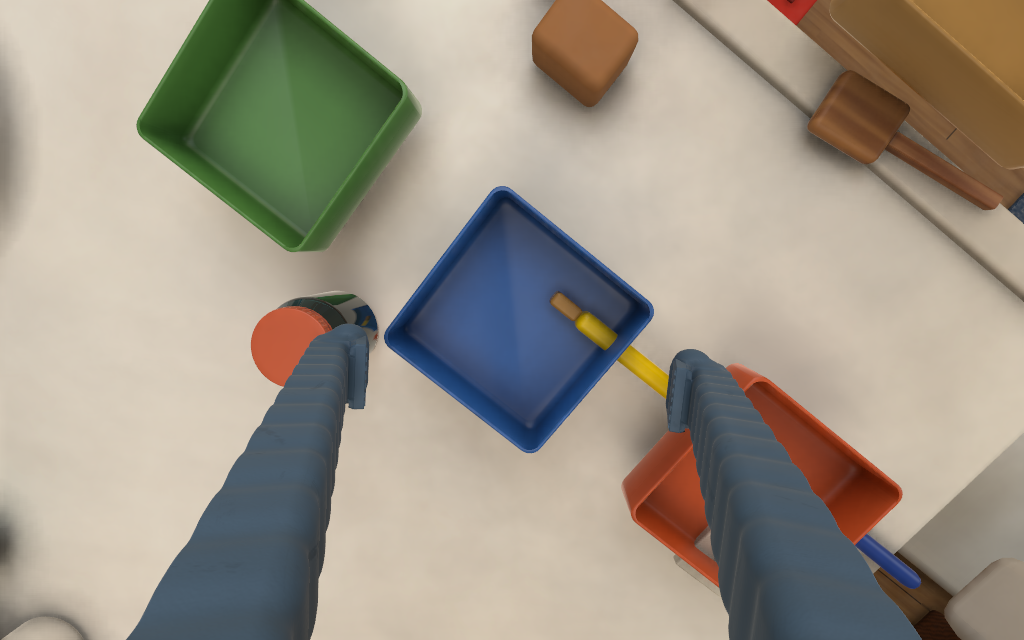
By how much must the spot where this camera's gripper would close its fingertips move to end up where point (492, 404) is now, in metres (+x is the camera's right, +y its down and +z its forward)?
(-0.020, 0.033, 0.064)

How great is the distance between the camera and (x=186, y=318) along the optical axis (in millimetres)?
426

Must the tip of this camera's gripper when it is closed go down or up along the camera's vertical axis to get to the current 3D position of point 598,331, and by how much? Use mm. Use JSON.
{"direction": "up", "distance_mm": 25}

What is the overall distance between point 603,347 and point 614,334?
0.042 ft

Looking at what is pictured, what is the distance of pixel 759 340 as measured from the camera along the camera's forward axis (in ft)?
1.319

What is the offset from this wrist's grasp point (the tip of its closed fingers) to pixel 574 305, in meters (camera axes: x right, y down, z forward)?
(0.043, -0.045, 0.046)

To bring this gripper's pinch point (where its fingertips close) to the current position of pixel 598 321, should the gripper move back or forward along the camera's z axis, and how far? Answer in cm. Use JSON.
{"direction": "forward", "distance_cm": 4.6}

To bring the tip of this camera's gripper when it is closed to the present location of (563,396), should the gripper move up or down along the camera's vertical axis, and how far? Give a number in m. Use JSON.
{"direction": "down", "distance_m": 0.027}

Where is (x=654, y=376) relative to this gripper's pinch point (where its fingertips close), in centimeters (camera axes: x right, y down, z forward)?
(10.5, 0.9, 5.0)

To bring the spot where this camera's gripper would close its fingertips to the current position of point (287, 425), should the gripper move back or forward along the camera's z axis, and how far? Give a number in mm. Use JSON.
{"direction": "back", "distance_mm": 161}

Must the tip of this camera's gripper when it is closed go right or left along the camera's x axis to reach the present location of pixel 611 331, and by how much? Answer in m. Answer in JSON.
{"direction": "right", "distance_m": 0.071}

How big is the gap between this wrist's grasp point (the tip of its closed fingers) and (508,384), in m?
0.071

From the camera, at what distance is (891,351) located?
397mm

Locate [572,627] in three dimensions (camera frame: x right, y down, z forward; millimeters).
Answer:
(59, 302, 452)

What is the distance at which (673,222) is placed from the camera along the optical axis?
0.391 m

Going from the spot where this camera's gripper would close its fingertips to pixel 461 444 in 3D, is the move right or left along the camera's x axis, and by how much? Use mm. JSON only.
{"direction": "left", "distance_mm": 51}

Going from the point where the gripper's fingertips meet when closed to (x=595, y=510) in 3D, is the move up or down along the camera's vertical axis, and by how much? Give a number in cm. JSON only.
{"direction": "down", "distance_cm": 14.6}

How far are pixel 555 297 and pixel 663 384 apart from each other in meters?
0.107

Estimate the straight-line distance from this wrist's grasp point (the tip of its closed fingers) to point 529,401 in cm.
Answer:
7.7
